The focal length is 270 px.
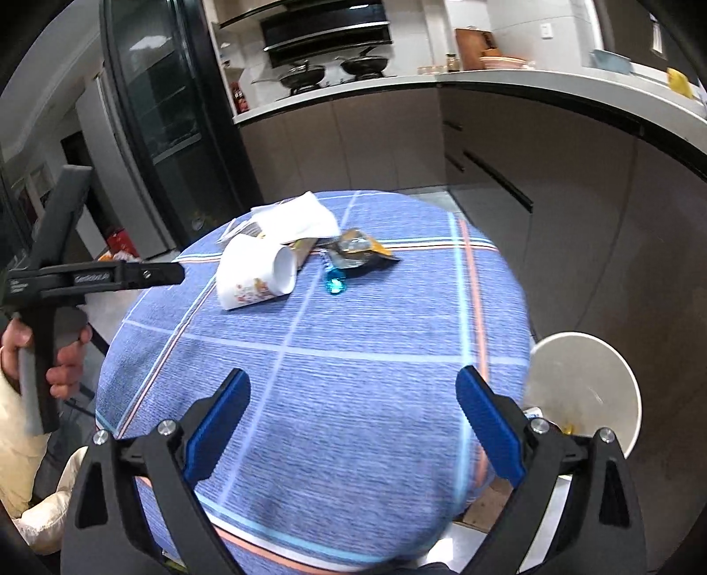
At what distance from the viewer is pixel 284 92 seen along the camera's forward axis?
5.396 ft

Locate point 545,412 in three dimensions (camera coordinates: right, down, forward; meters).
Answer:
(0.344, 0.213, 0.369)

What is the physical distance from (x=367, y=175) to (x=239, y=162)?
0.84m

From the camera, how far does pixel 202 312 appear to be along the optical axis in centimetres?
30.4

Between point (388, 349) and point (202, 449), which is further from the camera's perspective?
point (388, 349)

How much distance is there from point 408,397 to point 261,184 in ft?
6.04

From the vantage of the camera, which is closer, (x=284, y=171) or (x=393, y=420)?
(x=393, y=420)

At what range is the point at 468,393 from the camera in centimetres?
9.7

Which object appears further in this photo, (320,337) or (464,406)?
(320,337)

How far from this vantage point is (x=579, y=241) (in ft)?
1.51

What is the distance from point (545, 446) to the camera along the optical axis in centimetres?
5.4

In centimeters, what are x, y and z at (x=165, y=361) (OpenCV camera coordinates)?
(-22.1, 7.8, 25.3)

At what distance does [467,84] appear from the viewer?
2.666 ft

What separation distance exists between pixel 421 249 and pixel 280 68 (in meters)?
2.15

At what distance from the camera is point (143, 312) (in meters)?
0.33

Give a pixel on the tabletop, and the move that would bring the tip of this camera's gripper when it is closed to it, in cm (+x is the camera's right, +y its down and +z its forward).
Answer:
(354, 354), offset (-0.2, 1.2, 8.9)

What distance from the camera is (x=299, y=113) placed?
135.0 cm

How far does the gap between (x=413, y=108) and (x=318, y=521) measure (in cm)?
174.5
